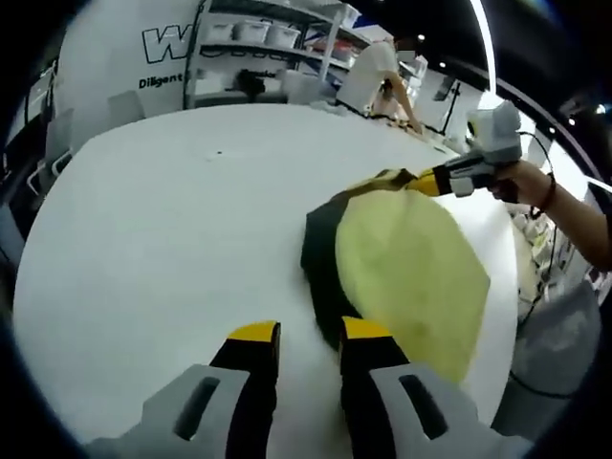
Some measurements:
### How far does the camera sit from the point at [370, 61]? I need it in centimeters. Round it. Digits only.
108

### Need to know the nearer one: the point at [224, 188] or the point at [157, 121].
point at [224, 188]

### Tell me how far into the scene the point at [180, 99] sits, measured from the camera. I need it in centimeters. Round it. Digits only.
161

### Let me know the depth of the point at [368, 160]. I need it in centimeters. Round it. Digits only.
47

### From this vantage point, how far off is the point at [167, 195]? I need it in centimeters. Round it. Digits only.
23

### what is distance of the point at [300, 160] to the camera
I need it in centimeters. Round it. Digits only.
38

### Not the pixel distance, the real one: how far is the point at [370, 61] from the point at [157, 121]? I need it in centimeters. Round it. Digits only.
144

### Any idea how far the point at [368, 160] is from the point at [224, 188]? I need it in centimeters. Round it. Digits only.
35

